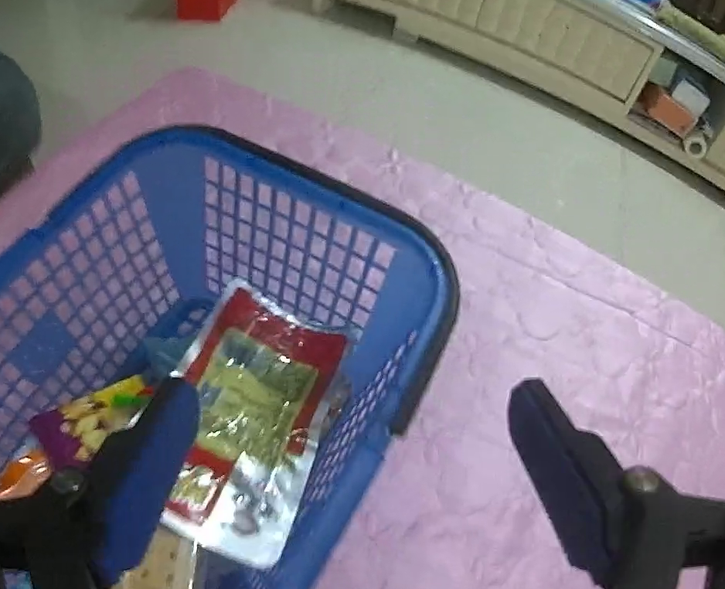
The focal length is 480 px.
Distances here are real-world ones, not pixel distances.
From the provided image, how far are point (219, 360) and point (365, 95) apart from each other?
3.809ft

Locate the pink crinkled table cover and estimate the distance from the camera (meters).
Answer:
(583,350), 0.353 meters

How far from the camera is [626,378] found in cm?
34.5

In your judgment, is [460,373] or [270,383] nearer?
[270,383]

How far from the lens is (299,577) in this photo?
132 millimetres

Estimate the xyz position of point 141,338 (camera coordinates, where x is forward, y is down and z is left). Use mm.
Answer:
(291, 31, 146)

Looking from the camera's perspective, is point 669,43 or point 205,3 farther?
point 205,3

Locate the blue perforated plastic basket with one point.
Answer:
(274,234)

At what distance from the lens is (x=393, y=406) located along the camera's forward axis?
0.17 metres

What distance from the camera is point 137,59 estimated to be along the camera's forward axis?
120.5cm

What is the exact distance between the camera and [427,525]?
0.26m

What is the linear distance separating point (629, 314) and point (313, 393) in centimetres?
30.3

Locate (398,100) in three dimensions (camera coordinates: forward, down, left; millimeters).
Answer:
(1247, -540, -103)

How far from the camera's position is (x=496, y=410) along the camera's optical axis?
0.31 metres

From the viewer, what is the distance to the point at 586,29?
1.15m

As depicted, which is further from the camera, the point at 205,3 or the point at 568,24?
the point at 205,3

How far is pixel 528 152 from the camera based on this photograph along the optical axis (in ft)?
3.99

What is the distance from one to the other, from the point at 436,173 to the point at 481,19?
3.835 feet

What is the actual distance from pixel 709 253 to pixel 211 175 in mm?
1451
